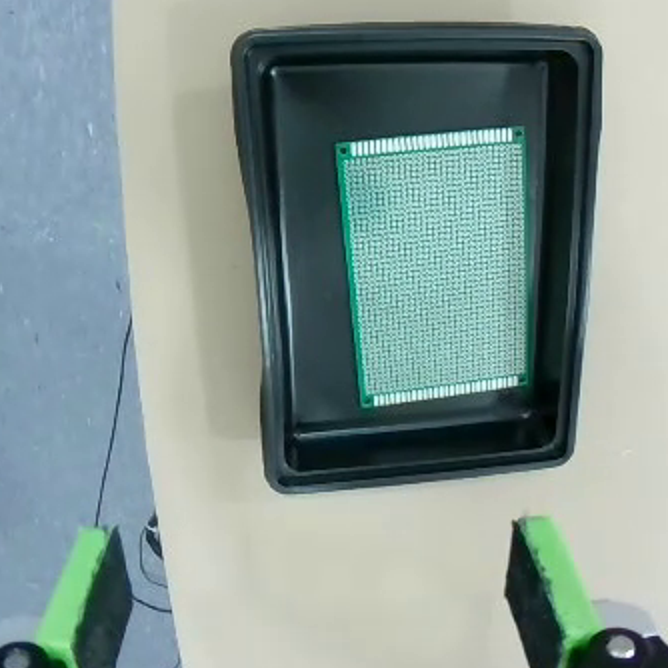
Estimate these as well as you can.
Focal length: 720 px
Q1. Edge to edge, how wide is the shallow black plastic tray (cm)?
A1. 13.2 cm

